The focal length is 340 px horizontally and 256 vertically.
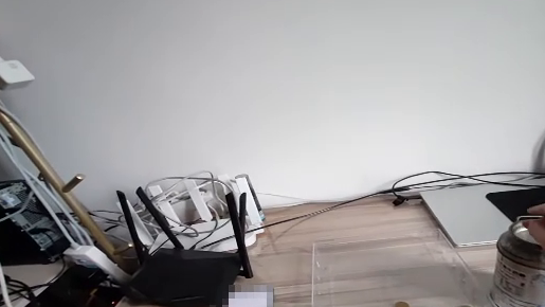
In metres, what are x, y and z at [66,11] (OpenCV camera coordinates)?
(-0.702, -0.643, 1.383)

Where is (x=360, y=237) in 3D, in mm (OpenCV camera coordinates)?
(180, 227, 644)

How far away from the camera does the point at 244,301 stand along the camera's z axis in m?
0.524

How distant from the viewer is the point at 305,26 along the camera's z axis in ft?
3.916

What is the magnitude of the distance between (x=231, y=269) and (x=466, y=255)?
1.335 feet

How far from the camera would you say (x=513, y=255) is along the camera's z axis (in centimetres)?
35.0

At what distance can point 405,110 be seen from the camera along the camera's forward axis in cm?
106.1

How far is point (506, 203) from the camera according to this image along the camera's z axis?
0.639 meters

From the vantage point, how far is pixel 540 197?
623mm

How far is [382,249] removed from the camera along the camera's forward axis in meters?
0.585

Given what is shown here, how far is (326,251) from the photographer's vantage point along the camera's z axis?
0.608 metres

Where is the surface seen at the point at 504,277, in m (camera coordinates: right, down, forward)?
(0.298, 0.210, 0.371)

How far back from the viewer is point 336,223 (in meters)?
0.726
